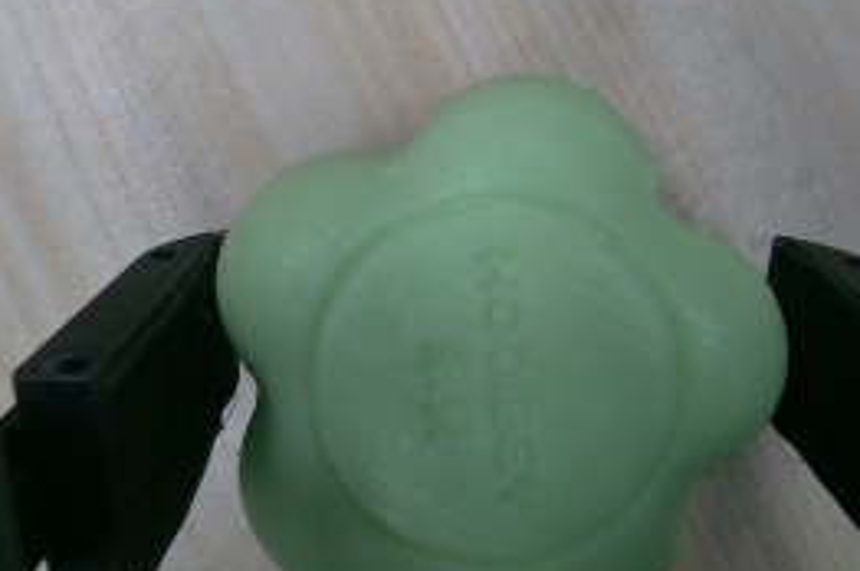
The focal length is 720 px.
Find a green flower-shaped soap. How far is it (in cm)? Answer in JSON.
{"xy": [510, 342], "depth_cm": 7.4}
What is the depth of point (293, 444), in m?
0.079
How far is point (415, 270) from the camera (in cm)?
7.4
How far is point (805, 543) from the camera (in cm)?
11.2
